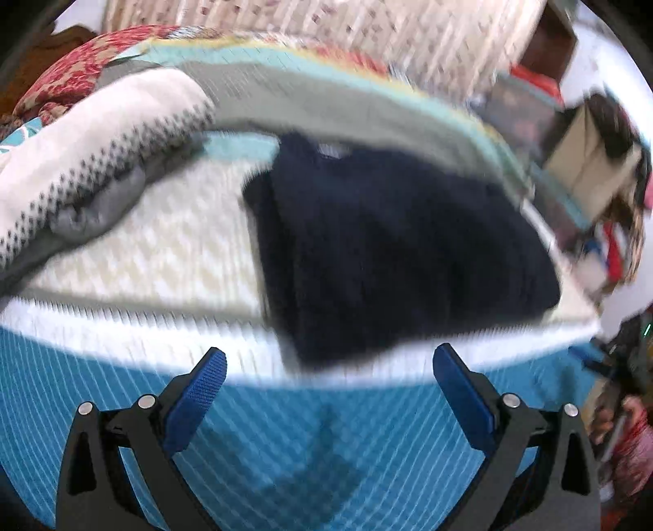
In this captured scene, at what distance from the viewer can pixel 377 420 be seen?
188 millimetres

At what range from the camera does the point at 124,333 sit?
16.4 centimetres

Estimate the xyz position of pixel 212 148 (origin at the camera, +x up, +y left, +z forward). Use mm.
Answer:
(234, 208, 379)

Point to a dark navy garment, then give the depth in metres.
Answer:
(391, 245), 0.204 metres

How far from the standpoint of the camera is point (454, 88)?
1.007 m

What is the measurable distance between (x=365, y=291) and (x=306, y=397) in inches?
3.89

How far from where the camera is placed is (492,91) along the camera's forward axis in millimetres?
911

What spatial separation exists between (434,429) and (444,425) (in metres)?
0.013

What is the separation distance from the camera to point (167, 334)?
0.596ft

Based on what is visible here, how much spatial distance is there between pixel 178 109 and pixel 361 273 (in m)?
0.346

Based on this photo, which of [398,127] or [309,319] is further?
[398,127]

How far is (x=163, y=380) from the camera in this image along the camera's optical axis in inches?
6.19

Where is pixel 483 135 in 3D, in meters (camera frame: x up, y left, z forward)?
(0.433, -0.477, 0.566)

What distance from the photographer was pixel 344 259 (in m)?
0.195

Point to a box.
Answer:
(587, 171)

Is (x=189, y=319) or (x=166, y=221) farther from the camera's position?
(x=166, y=221)

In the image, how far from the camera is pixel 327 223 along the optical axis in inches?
7.92

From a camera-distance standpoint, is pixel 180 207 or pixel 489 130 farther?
pixel 489 130

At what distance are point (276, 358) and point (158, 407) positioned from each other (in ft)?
0.472
